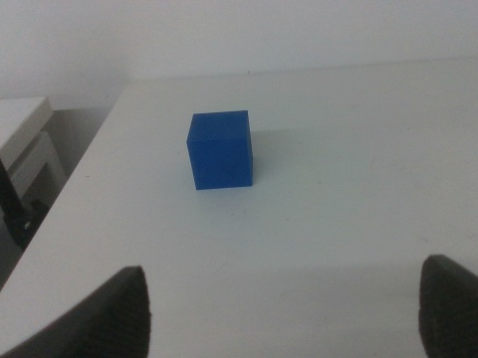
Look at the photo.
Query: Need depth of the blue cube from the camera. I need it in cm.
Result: 36.6 cm.
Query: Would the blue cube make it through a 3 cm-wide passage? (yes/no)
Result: No.
